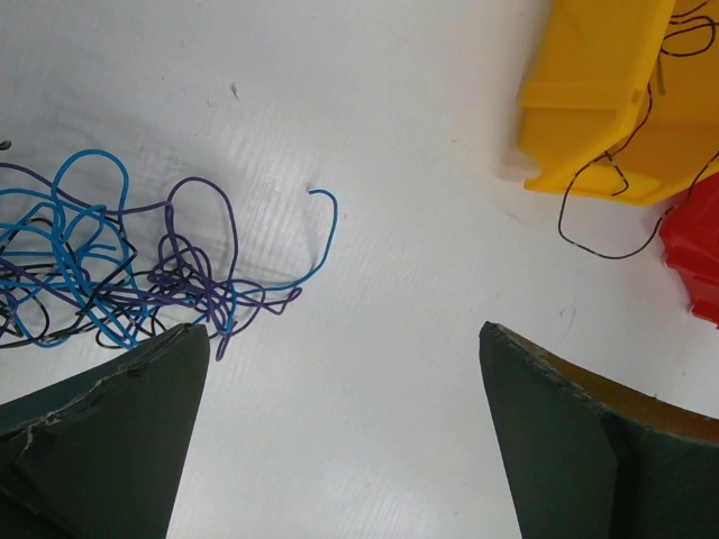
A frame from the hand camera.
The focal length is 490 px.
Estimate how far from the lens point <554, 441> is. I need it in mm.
96 millimetres
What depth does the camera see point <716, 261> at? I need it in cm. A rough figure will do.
39 centimetres
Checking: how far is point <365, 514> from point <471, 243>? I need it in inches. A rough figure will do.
8 inches
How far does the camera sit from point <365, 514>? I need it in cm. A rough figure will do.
36 centimetres
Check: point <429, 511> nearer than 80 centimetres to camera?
yes
